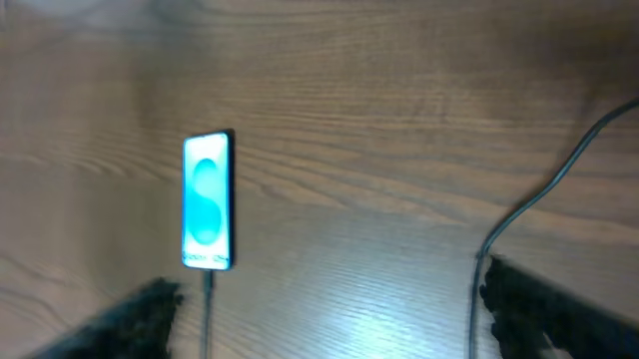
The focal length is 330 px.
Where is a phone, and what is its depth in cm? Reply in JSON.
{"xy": [210, 149], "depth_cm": 38.5}
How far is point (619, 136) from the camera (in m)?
0.22
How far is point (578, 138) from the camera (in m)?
0.23
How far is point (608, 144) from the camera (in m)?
0.23
